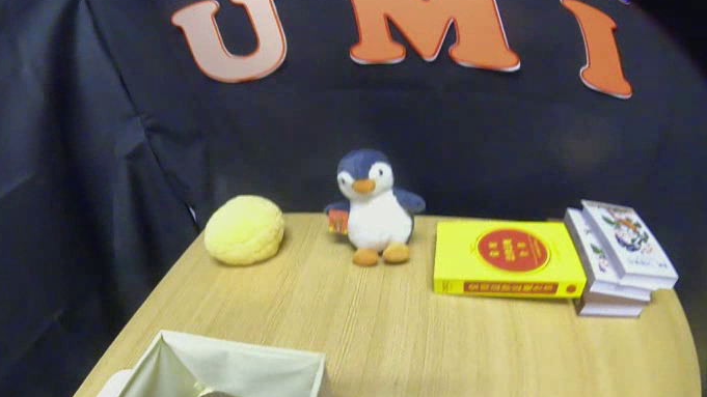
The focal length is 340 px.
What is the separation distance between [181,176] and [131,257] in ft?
1.181

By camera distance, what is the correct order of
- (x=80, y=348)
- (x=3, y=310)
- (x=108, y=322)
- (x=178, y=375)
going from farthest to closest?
(x=108, y=322)
(x=80, y=348)
(x=3, y=310)
(x=178, y=375)

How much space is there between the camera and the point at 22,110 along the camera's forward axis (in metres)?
0.575

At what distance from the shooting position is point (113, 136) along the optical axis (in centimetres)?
85.9

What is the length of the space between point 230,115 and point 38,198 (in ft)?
2.007

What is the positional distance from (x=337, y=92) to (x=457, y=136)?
0.299m

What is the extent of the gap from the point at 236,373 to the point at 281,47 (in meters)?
0.811

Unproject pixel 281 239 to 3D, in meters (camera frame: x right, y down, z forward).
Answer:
(-0.151, 0.099, 0.703)

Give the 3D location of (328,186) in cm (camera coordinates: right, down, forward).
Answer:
(-6.7, -4.0, 94.7)

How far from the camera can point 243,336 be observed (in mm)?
489

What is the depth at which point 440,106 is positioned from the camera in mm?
749

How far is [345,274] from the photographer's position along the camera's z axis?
62.7 cm

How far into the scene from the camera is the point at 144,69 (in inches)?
33.60

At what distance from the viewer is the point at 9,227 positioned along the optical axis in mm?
540

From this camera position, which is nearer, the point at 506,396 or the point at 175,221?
the point at 506,396

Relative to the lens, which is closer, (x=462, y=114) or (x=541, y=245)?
(x=541, y=245)

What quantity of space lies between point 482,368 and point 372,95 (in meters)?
0.674

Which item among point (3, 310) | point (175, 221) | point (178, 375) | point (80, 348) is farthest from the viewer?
point (175, 221)

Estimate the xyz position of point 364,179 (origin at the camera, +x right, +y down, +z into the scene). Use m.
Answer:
(0.021, -0.039, 0.612)

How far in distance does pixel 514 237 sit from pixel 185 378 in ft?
2.013

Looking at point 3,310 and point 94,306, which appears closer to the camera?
point 3,310

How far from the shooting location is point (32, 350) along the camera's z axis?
519 millimetres

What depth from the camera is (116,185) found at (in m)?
0.883
